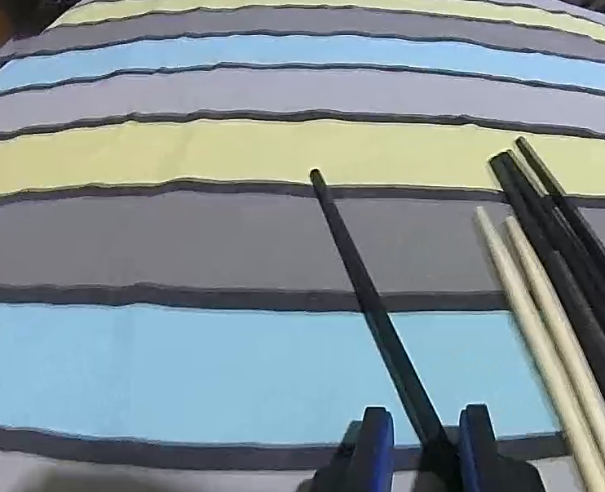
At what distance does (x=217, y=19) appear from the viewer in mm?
302

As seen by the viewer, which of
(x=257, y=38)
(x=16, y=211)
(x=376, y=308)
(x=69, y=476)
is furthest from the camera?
(x=257, y=38)

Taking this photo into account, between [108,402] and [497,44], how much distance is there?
282 mm

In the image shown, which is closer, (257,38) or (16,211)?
(16,211)

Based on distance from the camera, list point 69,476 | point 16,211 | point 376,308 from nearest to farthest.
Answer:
1. point 69,476
2. point 376,308
3. point 16,211

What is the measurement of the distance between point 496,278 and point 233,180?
100 millimetres

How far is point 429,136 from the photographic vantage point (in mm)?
203

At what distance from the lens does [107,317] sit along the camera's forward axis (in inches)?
5.69

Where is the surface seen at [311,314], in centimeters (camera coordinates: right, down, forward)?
(0.2, 1.9, 14.3)

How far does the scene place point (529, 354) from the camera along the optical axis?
5.11 inches

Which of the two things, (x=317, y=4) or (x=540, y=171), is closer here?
(x=540, y=171)

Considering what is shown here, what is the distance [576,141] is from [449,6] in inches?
6.97

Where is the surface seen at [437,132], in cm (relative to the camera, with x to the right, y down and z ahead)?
(5.6, -4.9, 20.5)

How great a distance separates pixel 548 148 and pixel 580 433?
5.27 inches

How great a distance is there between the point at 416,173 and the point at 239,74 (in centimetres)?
11.2

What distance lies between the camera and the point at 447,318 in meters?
0.140

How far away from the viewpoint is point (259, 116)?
0.214 m

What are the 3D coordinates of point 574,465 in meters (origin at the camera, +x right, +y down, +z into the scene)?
(0.067, 0.057, 0.105)

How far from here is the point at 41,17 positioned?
1009 millimetres

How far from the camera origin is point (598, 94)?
0.786 ft

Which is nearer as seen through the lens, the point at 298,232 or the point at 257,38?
the point at 298,232

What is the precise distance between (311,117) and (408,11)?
15.8cm

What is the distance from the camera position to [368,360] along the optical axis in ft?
0.434
